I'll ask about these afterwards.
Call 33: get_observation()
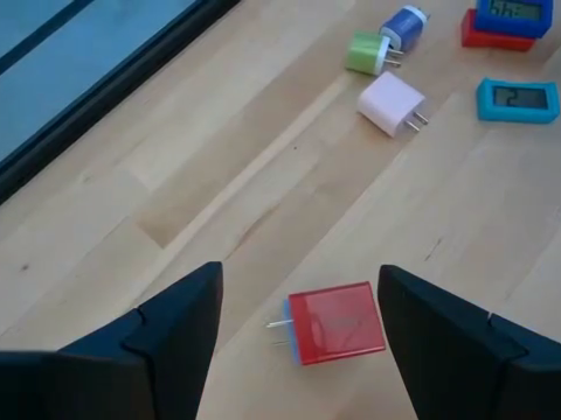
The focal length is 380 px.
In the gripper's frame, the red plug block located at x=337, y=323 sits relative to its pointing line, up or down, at 4 in down.
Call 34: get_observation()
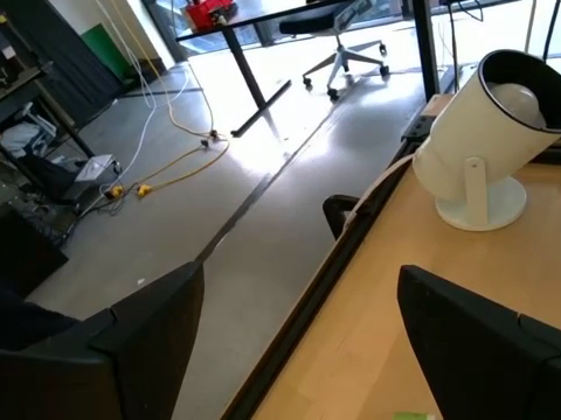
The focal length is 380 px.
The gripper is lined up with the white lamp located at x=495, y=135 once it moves 8 in to the right and 0 in up.
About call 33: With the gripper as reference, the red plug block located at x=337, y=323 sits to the right.
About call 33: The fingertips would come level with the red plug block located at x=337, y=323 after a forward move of 4 in.
